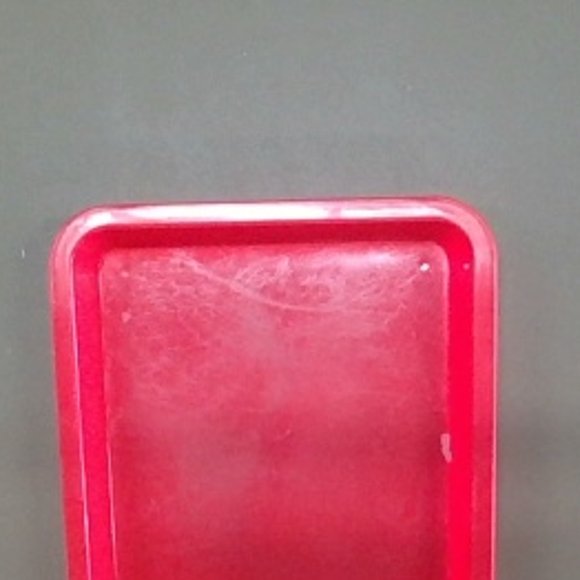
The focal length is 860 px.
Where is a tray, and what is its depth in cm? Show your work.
Position in the image: (275, 366)
Edges: (63, 471), (493, 463)
Apparent size = sqrt((493 - 63)**2 + (471 - 463)**2) = 430 px
Physical size ~ 26.6 cm
Distance from the camera = focal length * physical size / apparent size = 860 * 26.6 / 430 = 53.2 cm
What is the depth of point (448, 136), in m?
0.523
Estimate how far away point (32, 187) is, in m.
0.533
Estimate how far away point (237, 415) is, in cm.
55.0
